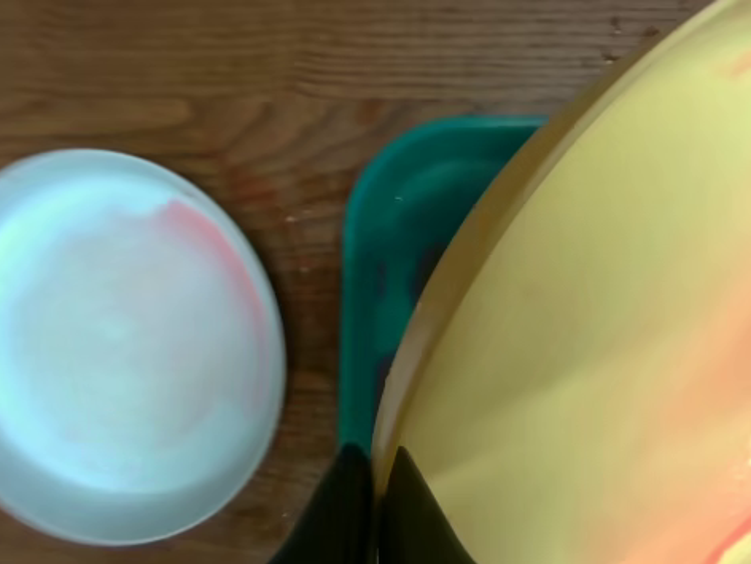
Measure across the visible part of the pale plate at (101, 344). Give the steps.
True size ~ 18.9 cm
Edge pixels: (99, 150), (99, 544)
Size in the image = 544 - 150 = 394 px
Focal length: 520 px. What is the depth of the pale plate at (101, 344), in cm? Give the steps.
Depth = focal length * true size / size in the image = 520 * 18.9 / 394 = 24.9 cm
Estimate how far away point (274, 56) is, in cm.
23.4
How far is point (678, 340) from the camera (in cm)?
11.8
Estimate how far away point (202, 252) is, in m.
0.24
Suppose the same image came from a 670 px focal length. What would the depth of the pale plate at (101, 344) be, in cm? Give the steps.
Depth = focal length * true size / size in the image = 670 * 18.9 / 394 = 32.1 cm
